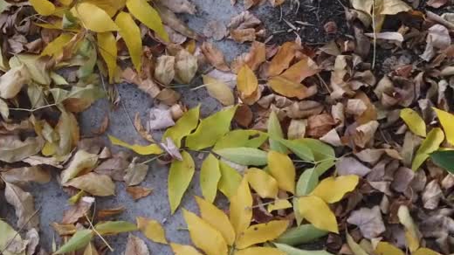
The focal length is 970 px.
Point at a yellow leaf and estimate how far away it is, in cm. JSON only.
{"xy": [130, 37], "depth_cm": 145.0}
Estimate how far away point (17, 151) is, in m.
1.43
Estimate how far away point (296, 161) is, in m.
1.42
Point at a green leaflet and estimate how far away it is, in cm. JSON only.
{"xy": [179, 179], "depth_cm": 142.8}
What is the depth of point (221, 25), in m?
1.50
